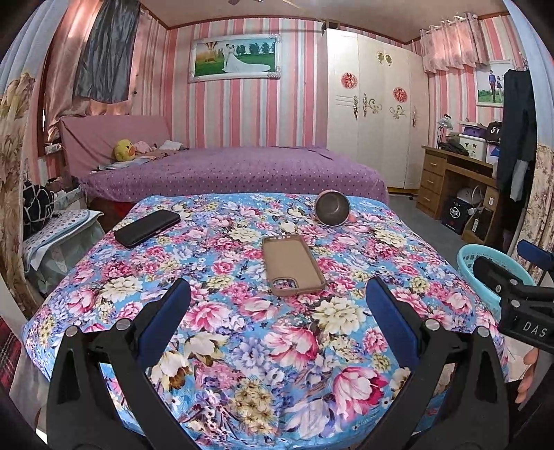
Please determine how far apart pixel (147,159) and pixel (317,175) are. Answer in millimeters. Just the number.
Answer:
1595
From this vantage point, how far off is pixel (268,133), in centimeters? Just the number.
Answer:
288.2
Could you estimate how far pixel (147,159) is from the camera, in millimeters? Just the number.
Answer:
1713
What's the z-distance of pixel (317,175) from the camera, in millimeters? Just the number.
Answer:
1133
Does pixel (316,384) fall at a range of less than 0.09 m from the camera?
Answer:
no
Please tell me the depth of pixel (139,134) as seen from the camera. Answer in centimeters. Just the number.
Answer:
197.1
